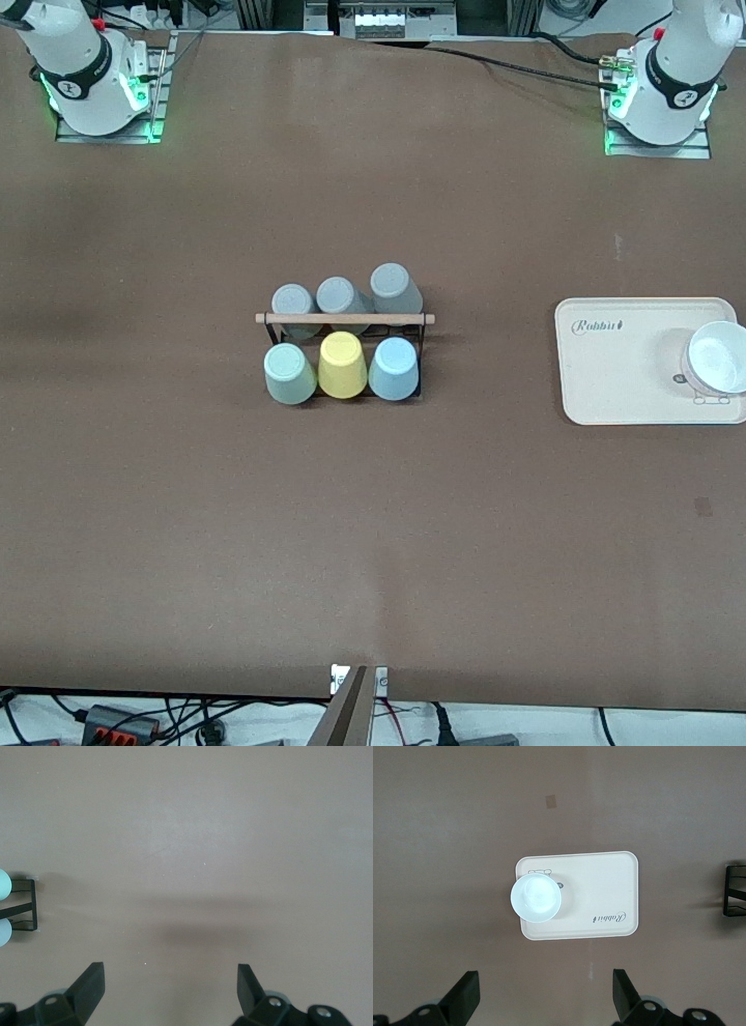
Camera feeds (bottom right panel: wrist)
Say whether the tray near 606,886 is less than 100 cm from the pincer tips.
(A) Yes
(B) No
A
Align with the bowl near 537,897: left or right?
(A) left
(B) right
A
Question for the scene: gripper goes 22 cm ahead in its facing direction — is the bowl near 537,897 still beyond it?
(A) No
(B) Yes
B
